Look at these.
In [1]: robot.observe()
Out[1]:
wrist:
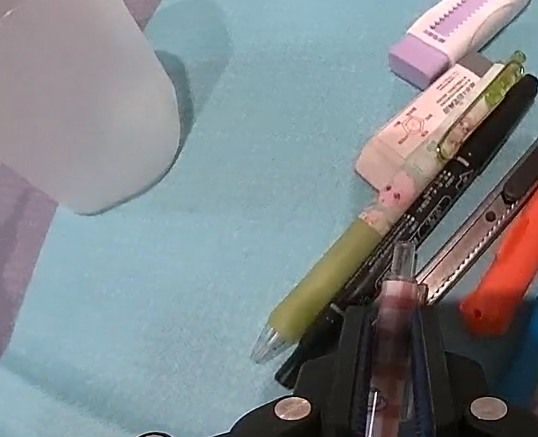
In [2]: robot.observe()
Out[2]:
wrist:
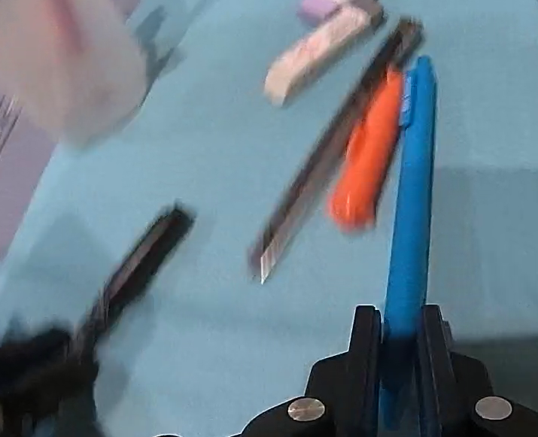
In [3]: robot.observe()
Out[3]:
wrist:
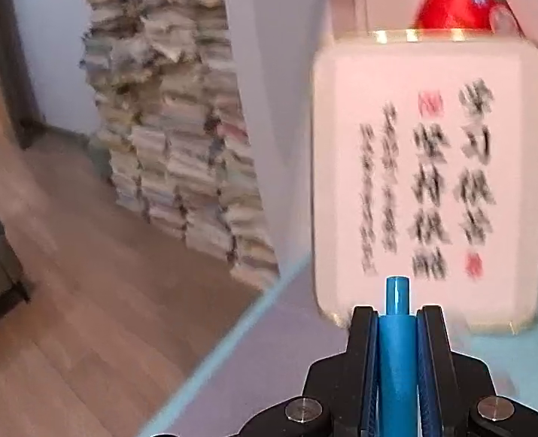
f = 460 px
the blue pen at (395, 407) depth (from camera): 102 millimetres
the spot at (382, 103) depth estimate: 353 millimetres
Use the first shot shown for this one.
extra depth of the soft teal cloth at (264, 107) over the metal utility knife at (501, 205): 49 millimetres
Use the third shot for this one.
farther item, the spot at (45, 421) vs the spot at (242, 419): the spot at (45, 421)
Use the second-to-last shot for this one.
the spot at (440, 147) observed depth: 161 millimetres
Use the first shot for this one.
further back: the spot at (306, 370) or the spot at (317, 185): the spot at (317, 185)
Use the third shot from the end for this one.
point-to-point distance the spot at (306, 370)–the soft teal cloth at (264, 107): 115 millimetres
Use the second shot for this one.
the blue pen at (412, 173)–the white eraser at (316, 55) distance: 74 millimetres
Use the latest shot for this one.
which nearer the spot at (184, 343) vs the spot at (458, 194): the spot at (458, 194)
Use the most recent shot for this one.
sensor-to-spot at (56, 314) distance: 1353 millimetres
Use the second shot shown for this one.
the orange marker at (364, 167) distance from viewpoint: 158 millimetres
